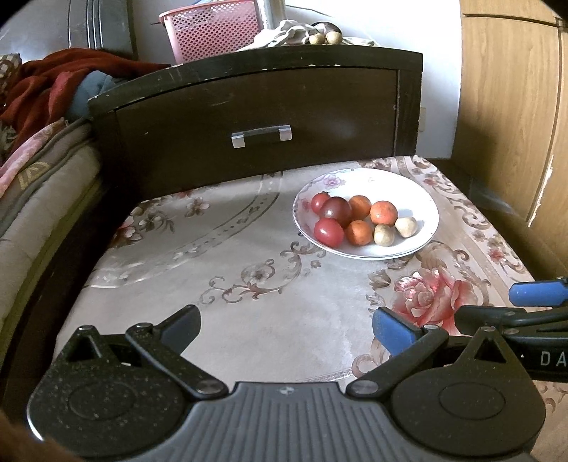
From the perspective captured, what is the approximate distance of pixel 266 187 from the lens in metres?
0.414

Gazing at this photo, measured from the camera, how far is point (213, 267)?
0.313m

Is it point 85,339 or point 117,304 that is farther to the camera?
point 117,304

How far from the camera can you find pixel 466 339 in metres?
0.079

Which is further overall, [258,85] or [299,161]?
[299,161]

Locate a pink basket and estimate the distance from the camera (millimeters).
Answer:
(212, 32), 410 millimeters

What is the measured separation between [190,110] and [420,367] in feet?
1.349

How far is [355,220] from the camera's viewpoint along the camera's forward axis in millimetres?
312

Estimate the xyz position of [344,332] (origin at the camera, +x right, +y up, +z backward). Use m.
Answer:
(0.055, -0.080, -0.234)

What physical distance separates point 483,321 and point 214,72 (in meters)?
0.413

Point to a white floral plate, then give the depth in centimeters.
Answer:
(422, 198), 31.6 centimeters

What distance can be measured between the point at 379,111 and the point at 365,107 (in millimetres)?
27

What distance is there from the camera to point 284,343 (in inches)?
9.21

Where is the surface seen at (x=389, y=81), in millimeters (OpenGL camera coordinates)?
(167, 263, -340)

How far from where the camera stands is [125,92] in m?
0.299

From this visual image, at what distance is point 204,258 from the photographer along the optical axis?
325 millimetres

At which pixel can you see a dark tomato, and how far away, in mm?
(336, 210), 297 mm

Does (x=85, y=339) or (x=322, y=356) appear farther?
(x=322, y=356)

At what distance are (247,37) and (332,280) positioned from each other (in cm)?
50.7

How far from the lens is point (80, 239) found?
30.7 centimetres
